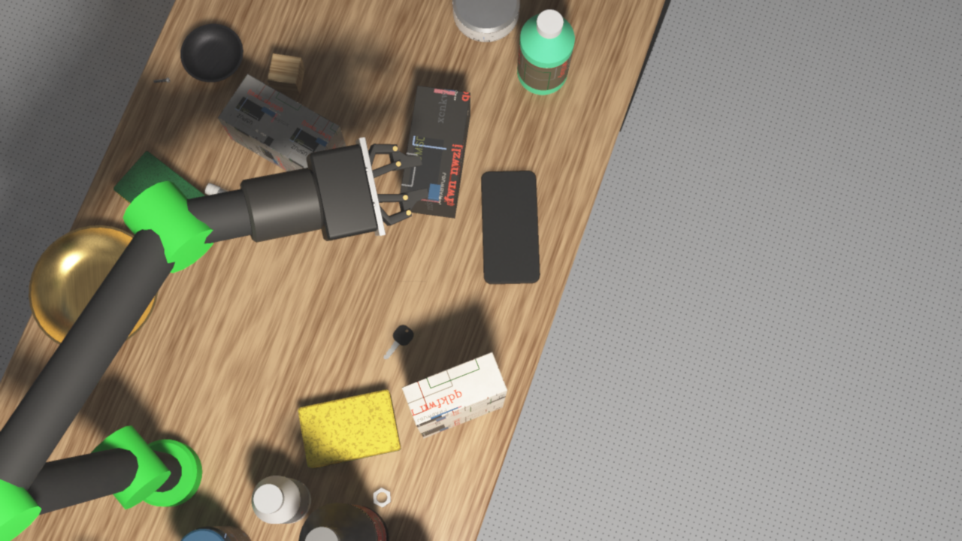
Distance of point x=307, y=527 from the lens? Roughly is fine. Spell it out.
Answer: one hundred seven centimetres
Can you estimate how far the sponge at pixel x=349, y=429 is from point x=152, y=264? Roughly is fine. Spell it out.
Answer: thirty-seven centimetres
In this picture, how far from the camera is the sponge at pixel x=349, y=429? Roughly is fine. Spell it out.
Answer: one hundred twenty-seven centimetres
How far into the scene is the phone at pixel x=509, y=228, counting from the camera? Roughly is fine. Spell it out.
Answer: one hundred thirty-five centimetres
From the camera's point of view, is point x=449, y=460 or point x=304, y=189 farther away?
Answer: point x=449, y=460
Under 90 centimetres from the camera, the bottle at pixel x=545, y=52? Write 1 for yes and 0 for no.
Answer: 0
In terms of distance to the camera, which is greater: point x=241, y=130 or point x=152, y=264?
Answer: point x=241, y=130
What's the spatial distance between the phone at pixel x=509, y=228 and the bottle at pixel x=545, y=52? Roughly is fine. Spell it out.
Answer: twenty-one centimetres
